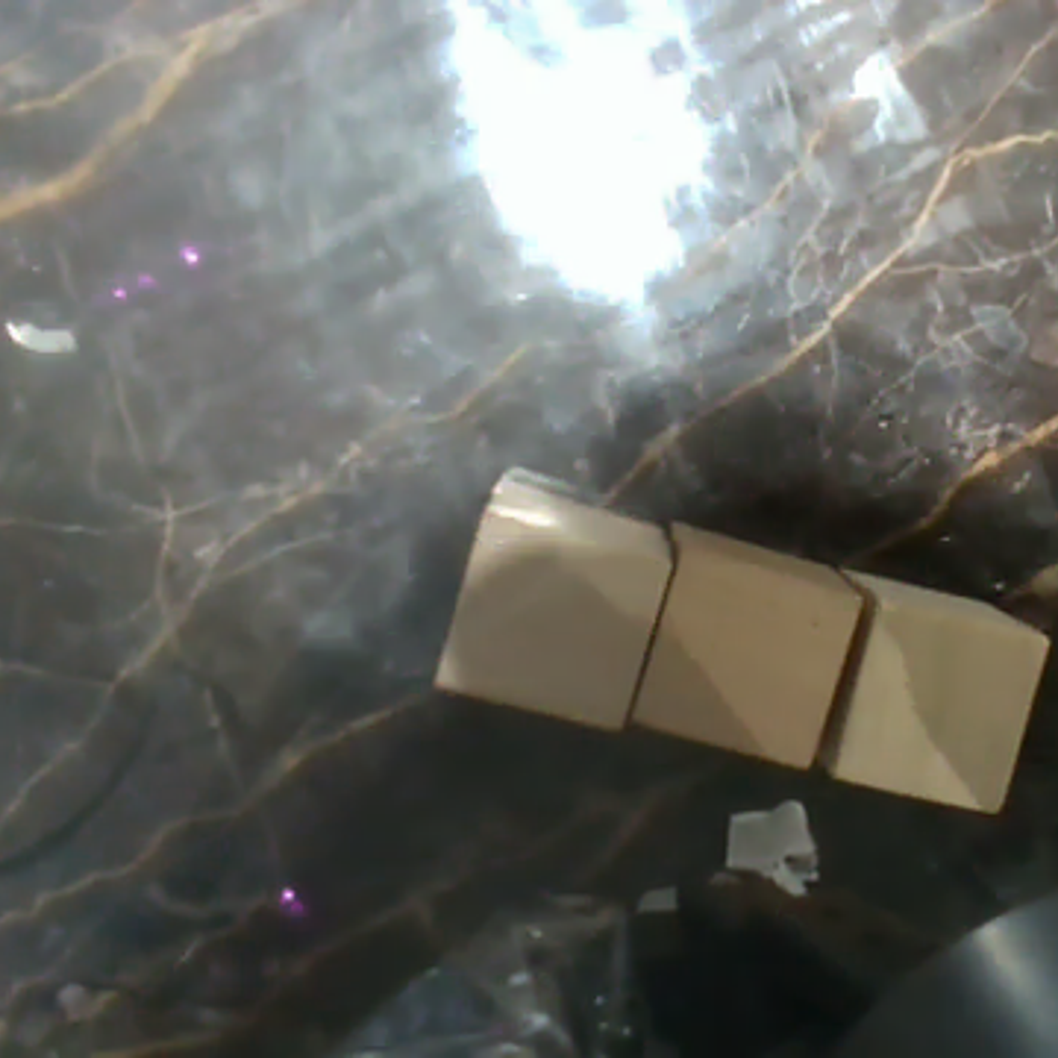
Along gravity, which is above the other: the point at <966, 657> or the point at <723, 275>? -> point at <966, 657>
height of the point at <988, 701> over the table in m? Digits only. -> 0.030
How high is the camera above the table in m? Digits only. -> 0.230
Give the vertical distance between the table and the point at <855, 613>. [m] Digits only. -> 0.030
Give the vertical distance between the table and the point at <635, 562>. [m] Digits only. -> 0.030
